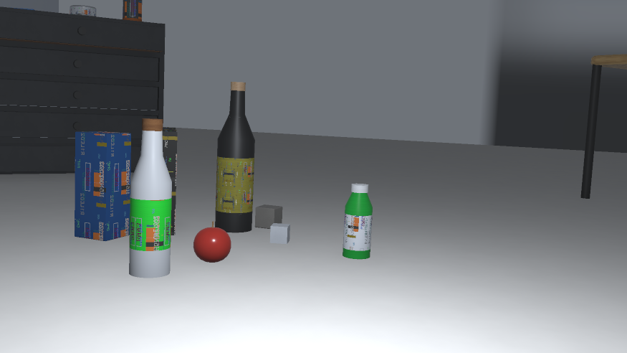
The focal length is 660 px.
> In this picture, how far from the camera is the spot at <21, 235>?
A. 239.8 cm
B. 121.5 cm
B
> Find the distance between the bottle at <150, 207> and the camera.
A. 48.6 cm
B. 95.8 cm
B
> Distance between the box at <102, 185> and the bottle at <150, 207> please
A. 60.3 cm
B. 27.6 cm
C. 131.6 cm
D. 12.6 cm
B
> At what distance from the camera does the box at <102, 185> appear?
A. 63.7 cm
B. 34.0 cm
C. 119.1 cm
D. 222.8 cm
C
